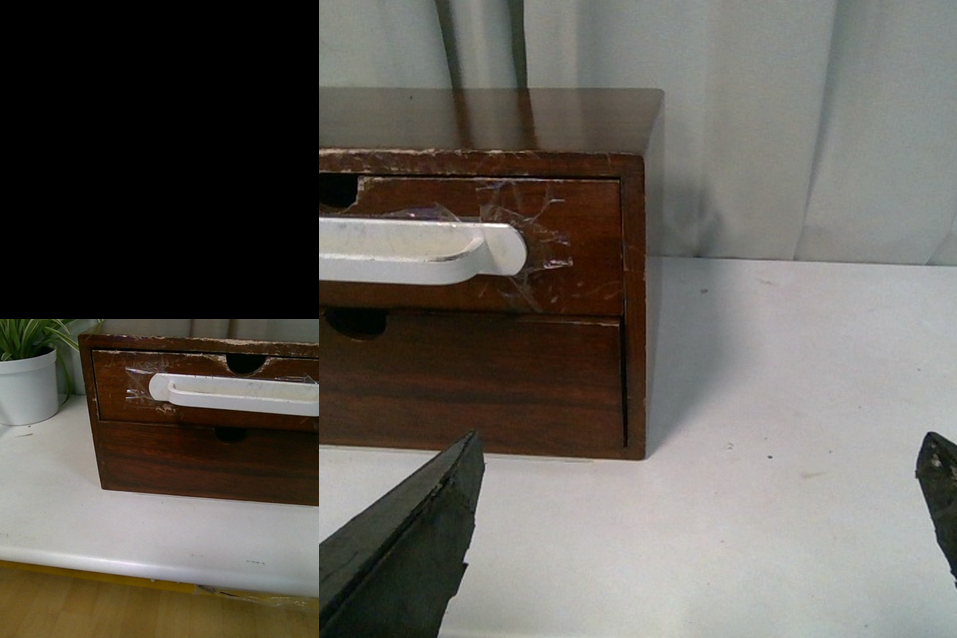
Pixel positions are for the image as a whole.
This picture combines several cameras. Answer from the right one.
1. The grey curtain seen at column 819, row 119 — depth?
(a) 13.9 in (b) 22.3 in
(b)
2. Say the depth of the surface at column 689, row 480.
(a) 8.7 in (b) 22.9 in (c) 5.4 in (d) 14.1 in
(d)
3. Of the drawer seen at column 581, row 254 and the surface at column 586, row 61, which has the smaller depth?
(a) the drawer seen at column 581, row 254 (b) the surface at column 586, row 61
(a)
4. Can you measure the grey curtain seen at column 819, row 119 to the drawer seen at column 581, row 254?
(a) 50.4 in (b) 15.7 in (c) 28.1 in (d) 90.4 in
(b)
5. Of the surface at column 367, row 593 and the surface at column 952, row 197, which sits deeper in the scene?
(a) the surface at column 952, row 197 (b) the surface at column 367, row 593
(a)
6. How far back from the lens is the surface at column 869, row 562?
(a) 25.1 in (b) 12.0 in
(b)
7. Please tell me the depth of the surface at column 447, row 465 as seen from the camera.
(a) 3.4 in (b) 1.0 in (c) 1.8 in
(a)
